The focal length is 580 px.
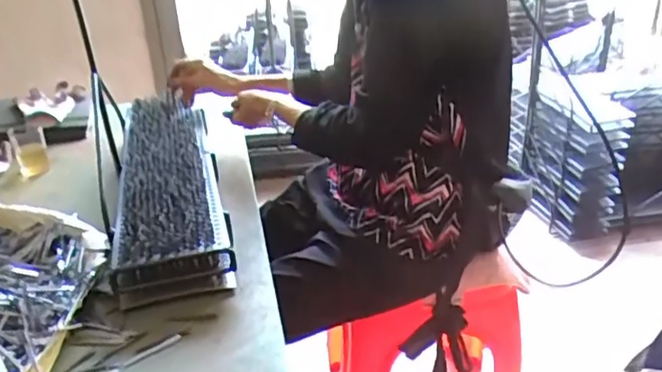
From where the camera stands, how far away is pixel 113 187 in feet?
3.228

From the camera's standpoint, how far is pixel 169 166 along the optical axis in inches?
36.86

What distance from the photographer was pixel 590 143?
1.848 m

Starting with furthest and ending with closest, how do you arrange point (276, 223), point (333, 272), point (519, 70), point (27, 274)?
point (519, 70) → point (276, 223) → point (333, 272) → point (27, 274)

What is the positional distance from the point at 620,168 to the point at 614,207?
0.130 metres

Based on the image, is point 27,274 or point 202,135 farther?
point 202,135

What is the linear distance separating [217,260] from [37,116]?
77.0 cm

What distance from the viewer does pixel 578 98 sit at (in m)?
2.001

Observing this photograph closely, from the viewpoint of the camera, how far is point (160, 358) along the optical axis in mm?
655

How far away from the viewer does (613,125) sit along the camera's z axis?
1.862m

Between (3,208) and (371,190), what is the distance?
1.870 feet

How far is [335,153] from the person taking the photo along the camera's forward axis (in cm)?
105.1

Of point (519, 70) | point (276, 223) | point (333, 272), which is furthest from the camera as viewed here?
point (519, 70)

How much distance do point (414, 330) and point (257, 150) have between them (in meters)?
1.563

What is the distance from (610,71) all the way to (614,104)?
0.380 metres

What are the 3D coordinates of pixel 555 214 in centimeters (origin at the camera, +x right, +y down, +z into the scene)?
(76.7, 9.8, 199.9)

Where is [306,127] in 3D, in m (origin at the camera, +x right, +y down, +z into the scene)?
(-0.040, -0.098, 0.977)

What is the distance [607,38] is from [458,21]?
87.22 inches

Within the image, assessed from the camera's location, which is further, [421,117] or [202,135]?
[202,135]

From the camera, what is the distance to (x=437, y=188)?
86.4 centimetres

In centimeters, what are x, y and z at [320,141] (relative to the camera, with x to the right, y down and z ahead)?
(-1.8, -7.9, 102.5)

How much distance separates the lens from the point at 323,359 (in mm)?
1386

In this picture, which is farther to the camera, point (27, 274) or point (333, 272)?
point (333, 272)
